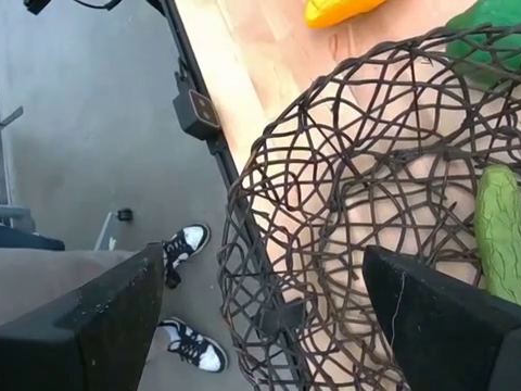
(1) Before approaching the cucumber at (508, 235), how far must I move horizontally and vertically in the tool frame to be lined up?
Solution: 19.0 centimetres to the right, 5.9 centimetres down
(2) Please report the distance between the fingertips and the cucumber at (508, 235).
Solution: 24.0 centimetres
